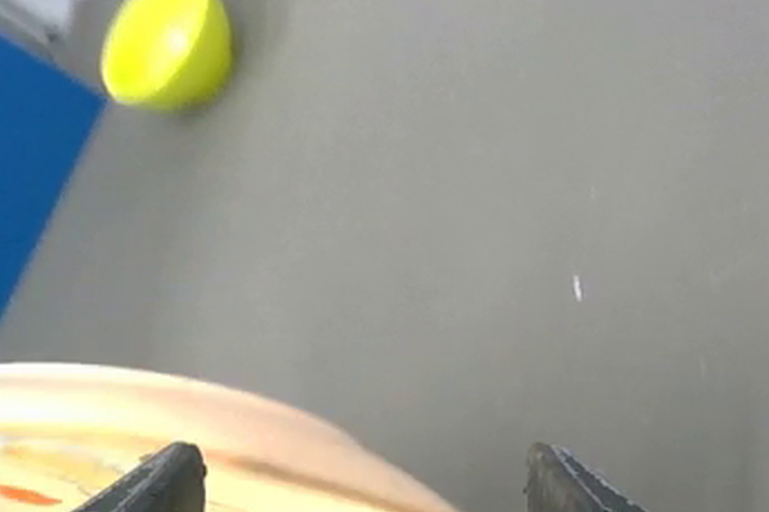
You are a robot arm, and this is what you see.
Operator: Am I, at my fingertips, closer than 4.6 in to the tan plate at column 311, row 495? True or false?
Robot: True.
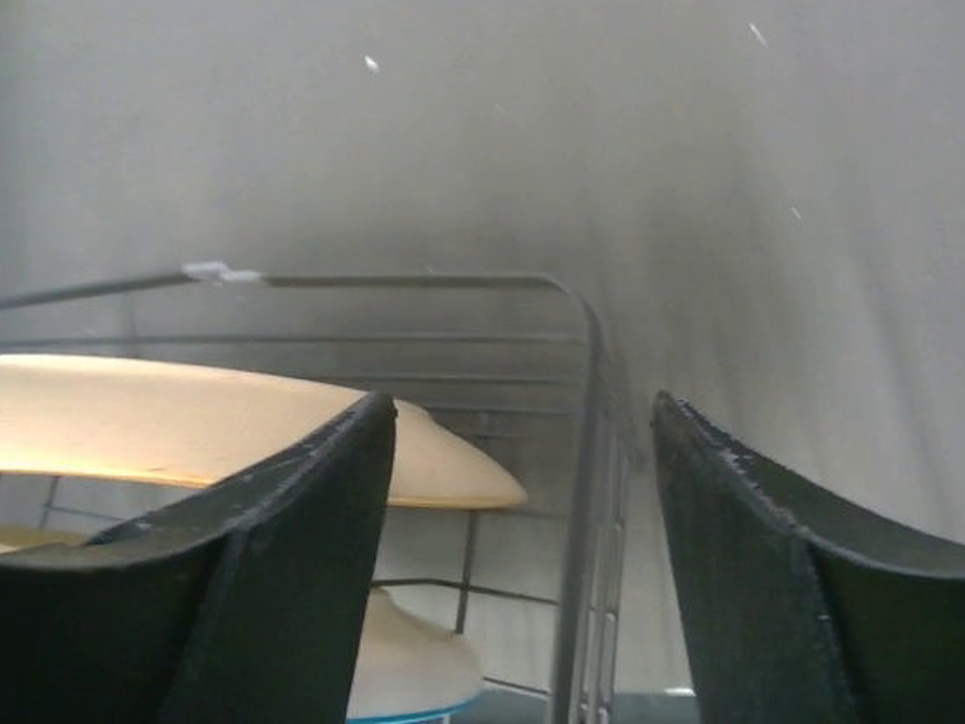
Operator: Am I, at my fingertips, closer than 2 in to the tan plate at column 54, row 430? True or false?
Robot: False.
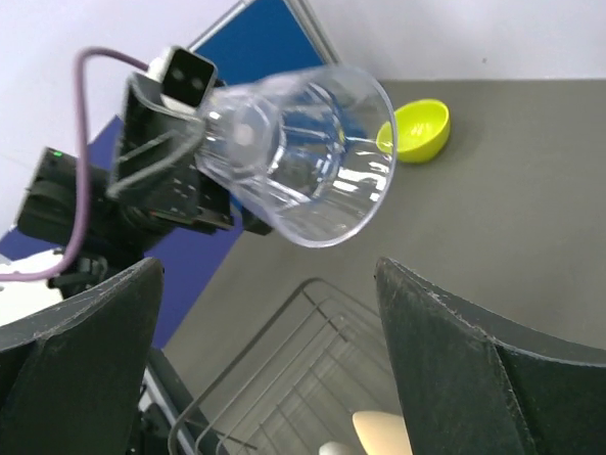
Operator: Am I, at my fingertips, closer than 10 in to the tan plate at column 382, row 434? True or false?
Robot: True.
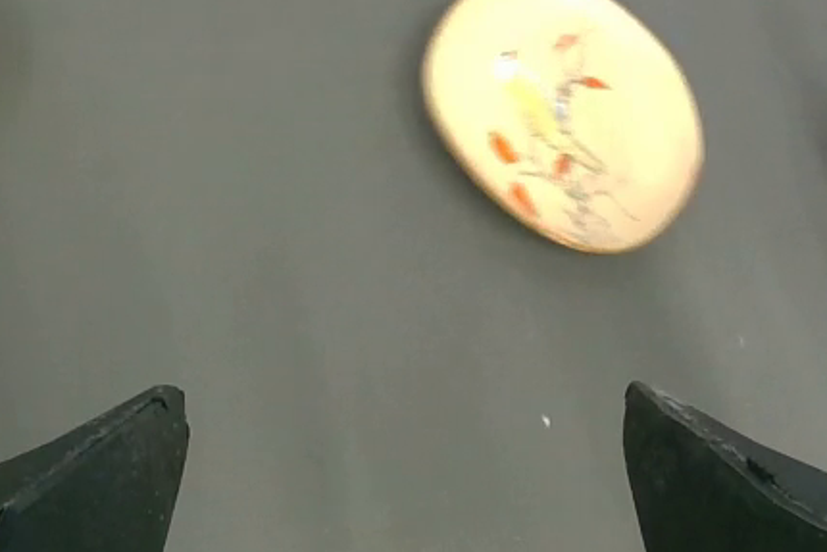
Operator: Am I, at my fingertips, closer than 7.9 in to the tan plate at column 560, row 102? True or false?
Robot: False.
